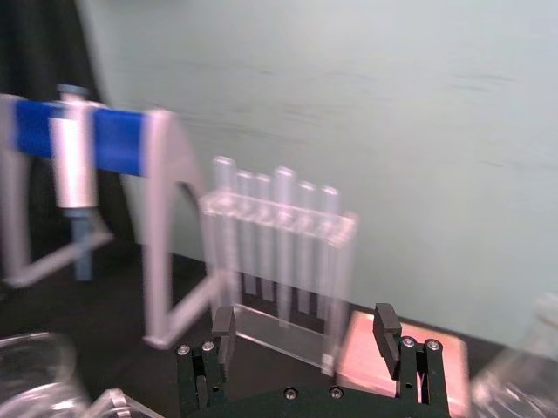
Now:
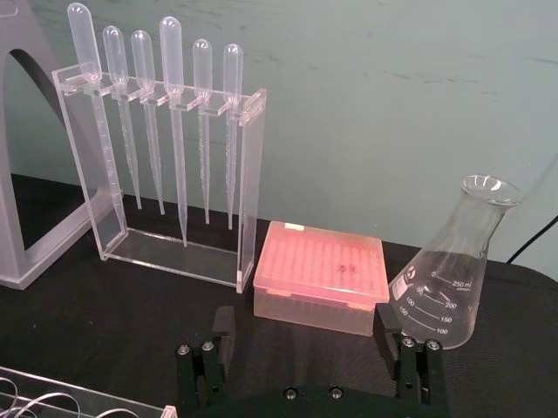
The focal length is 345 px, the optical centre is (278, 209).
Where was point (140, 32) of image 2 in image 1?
[263, 176]
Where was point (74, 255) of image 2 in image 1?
[198, 324]
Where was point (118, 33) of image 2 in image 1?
[247, 176]
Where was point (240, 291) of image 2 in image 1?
[325, 373]
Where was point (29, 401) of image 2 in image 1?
out of view
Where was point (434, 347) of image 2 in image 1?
on the gripper
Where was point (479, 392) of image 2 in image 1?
out of view
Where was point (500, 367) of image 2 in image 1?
out of view
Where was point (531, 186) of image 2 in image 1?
out of view
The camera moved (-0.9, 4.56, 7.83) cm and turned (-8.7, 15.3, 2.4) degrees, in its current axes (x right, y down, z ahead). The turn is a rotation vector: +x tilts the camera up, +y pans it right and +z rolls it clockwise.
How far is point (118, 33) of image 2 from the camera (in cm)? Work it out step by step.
Match in image 1: (247, 176)
Lens distortion: small
Without the rotation = (247, 176) rotated by (8.7, -15.3, -2.4) degrees = (144, 121)
Disparity in y = 121 - 33 = 88 px
Pixels from centre = 121 - 209 = -88 px
Depth = (focal length * move down - pixels from centre * move ahead) / disparity = (345 * 4.56 - (-88) * 7.83) / 88 = (1573.2 - (-689.04)) / 88 = 2262.24 / 88 = 25.7 cm
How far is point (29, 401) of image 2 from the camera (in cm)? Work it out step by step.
Match in image 1: out of view, so can't triangulate
Estimated depth: about 24.9 cm
